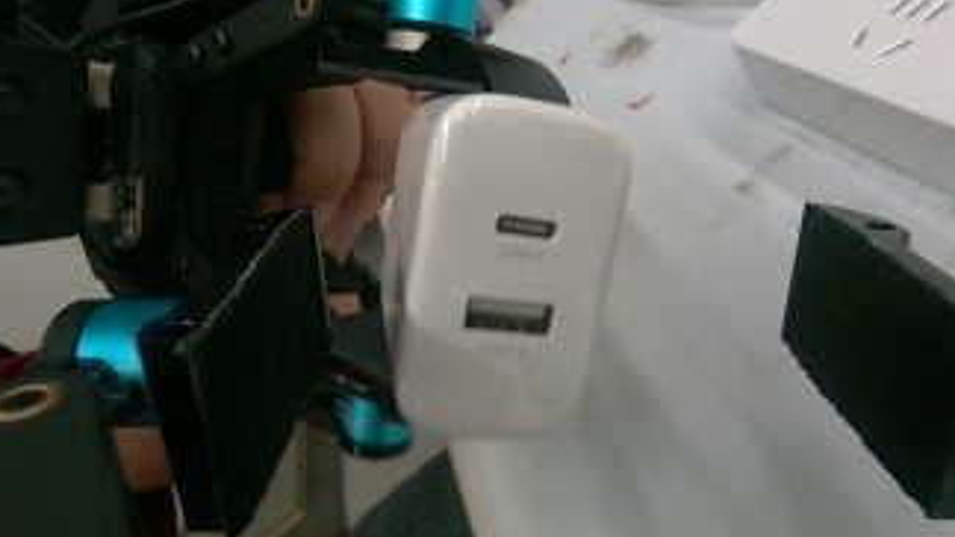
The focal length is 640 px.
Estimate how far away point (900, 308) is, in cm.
8.4
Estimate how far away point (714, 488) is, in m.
0.17
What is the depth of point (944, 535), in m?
0.13
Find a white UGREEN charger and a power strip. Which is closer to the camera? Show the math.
White UGREEN charger: pixel (514, 166), depth ≈ 10.4 cm
Power strip: pixel (938, 45), depth ≈ 17.0 cm
Compare the depths: 10.4 < 17.0
Answer: white UGREEN charger
